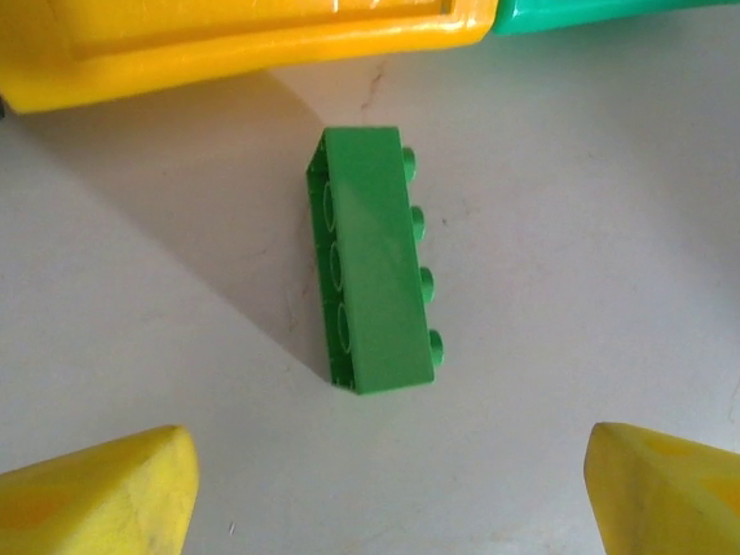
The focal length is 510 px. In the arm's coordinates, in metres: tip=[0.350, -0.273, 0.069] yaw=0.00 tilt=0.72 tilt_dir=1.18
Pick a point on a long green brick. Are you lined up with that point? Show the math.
Long green brick: at (371, 264)
Going straight down, the gripper lands at: (333, 425)
Gap right in the image: about 0.002 m
Gap up in the image: about 0.038 m
Image right, in the arm's axes = (cos(yaw), sin(yaw)) = (cos(0.00), sin(0.00)) = (1.000, 0.000)
Image up, in the arm's axes = (-sin(yaw), cos(yaw)) = (0.000, 1.000)
Move = gap right * image right + gap up * image up = 0.002 * (1.000, 0.000) + 0.038 * (0.000, 1.000) = (0.002, 0.038) m
Goal = tip + move = (0.350, -0.273) + (0.002, 0.038) = (0.352, -0.235) m
Length of the move = sqrt(0.002^2 + 0.038^2) = 0.038 m
Lined up (within 0.02 m)? 0.038 >= 0.02, so no
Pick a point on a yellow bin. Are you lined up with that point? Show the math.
Yellow bin: at (228, 18)
Going straight down, the gripper lands at: (333, 425)
Gap right in the image: about -0.033 m
Gap up in the image: about 0.090 m
Image right, in the arm's axes = (cos(yaw), sin(yaw)) = (cos(0.00), sin(0.00)) = (1.000, 0.000)
Image up, in the arm's axes = (-sin(yaw), cos(yaw)) = (0.000, 1.000)
Move = gap right * image right + gap up * image up = -0.033 * (1.000, 0.000) + 0.090 * (0.000, 1.000) = (-0.033, 0.090) m
Goal = tip + move = (0.350, -0.273) + (-0.033, 0.090) = (0.317, -0.183) m
Length of the move = sqrt((-0.033)^2 + 0.090^2) = 0.096 m
Lined up (within 0.02 m)? 0.096 >= 0.02, so no
